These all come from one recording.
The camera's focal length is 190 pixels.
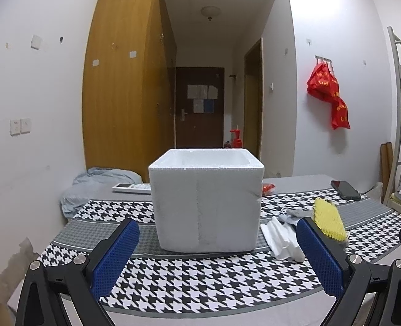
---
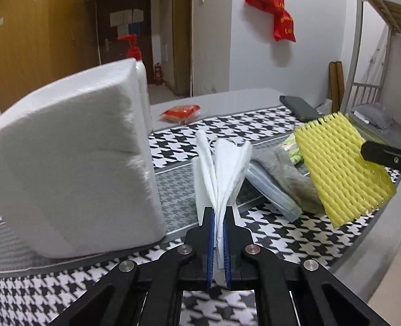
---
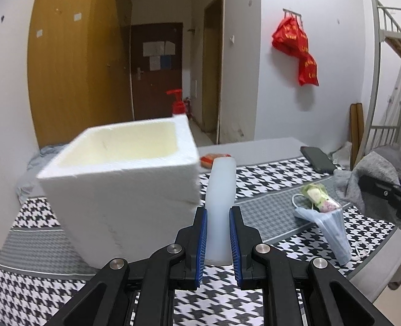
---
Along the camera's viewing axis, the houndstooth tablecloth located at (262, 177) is 0.4 metres out.
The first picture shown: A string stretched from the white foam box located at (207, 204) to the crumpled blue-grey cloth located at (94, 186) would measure 1.3 metres.
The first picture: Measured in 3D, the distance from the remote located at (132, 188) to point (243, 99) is 2.8 metres.
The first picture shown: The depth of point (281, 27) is 1.4 metres.
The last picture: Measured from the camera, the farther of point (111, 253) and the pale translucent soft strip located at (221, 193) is point (111, 253).
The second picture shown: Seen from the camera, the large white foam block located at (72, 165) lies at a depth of 0.1 metres.
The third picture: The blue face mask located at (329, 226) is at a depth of 0.2 metres.
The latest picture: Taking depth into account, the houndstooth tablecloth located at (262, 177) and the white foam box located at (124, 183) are 0.4 metres apart.
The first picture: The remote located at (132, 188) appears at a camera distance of 0.6 metres.
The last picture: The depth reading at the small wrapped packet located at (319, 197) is 0.3 metres.
